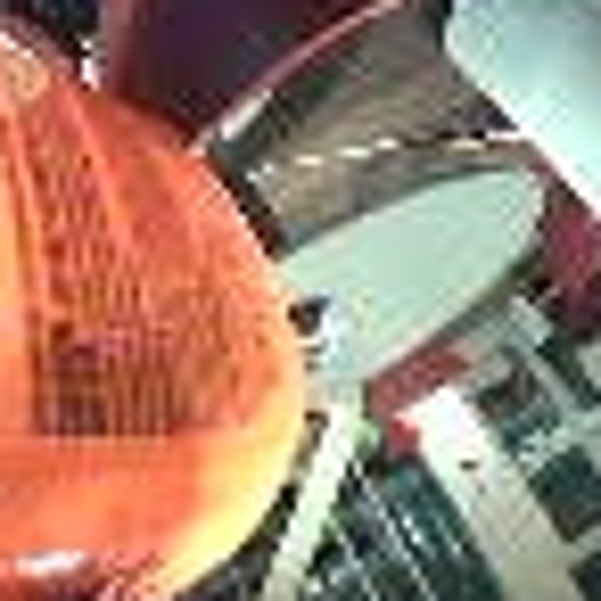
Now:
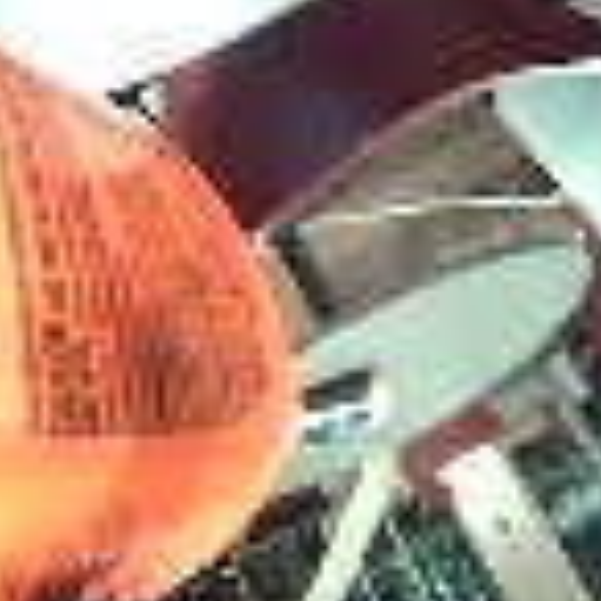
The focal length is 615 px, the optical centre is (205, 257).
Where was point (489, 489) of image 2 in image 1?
[454, 431]
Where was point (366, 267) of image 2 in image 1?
[324, 204]
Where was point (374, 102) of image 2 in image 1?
[309, 22]
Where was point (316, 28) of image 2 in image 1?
out of view
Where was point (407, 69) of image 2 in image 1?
out of view
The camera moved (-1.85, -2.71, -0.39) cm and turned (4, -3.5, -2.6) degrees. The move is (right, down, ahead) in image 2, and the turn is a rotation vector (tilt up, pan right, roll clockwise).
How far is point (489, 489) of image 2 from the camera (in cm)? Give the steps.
Match in image 1: (454, 431)
Lens distortion: too large to triangulate
Depth by eye ≈ 384.2 cm
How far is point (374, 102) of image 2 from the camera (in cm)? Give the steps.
Match in image 1: (309, 22)
Lens distortion: too large to triangulate
Depth by eye ≈ 52.0 cm
